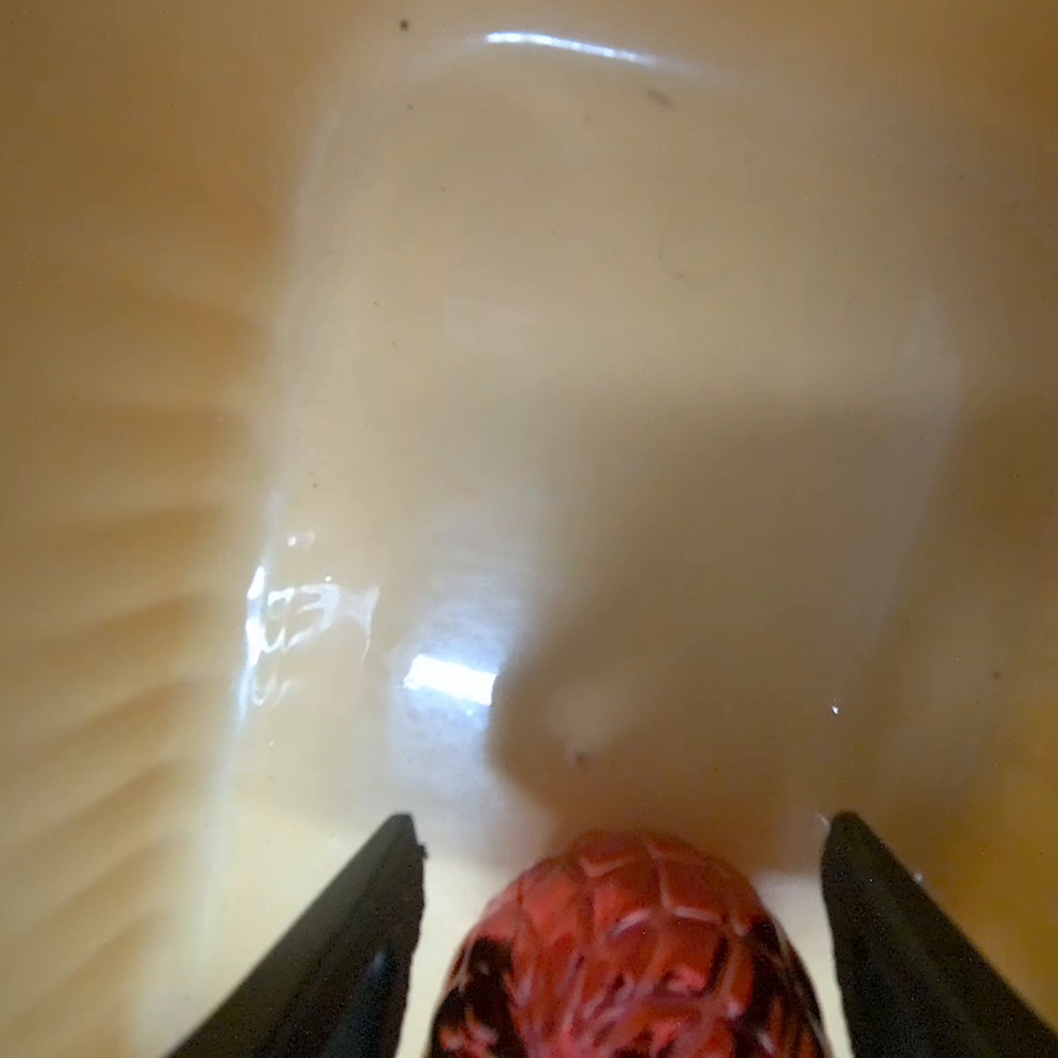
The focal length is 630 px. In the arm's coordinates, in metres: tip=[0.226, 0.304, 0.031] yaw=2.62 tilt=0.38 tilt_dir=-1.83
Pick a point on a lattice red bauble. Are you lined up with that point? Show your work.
Lattice red bauble: at (621, 947)
Where the gripper would land: (624, 853)
Error right in the picture ≈ 0.001 m
Error up in the picture ≈ -0.005 m
Picture right, in the arm's axes = (cos(yaw), sin(yaw)) = (cos(2.62), sin(2.62)) = (-0.867, 0.498)
Picture up, in the arm's axes = (-sin(yaw), cos(yaw)) = (-0.498, -0.867)
Move = error right × picture right + error up × picture up = 0.001 × (-0.867, 0.498) + (-0.005) × (-0.498, -0.867) = (0.002, 0.005) m
New position = tip + move = (0.226, 0.304) + (0.002, 0.005) = (0.228, 0.309) m
Length of the move = √(0.002² + 0.005²) = 0.005 m
Lined up (within 0.02 m)? 0.005 < 0.02, so yes
